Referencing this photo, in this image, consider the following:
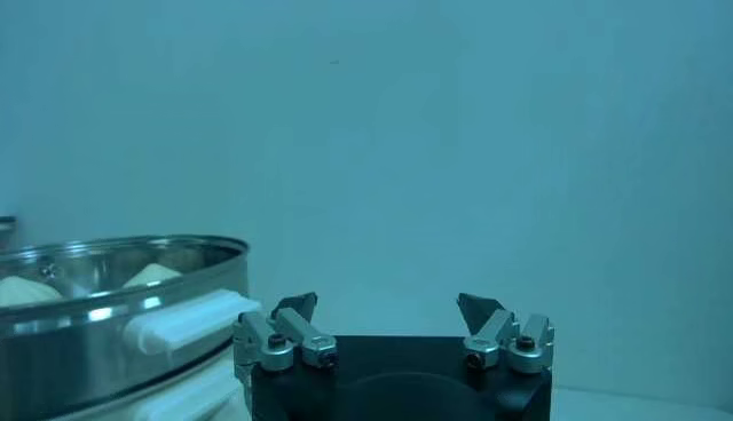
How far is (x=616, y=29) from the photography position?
0.33 meters

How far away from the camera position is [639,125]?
0.34 metres

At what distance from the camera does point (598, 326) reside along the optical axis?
1.183 feet

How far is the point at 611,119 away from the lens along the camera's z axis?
1.133 feet

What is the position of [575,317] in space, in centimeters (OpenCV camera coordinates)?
(19.6, 9.8, 36.1)

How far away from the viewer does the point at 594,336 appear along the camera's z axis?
14.24 inches

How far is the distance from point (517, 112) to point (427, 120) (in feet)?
0.28

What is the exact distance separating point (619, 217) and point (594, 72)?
0.14 m

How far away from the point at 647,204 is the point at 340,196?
29.8cm

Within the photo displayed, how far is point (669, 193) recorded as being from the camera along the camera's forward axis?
1.151 ft

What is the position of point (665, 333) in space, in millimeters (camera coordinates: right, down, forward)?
(282, 113, 359)

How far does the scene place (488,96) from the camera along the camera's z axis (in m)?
0.36

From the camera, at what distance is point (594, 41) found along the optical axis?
13.14 inches

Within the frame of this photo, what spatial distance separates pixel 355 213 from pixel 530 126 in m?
0.19

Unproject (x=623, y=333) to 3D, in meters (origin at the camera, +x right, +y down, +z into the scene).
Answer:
(0.242, 0.113, 0.360)

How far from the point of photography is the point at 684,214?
35.2cm

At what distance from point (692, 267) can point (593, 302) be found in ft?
0.32
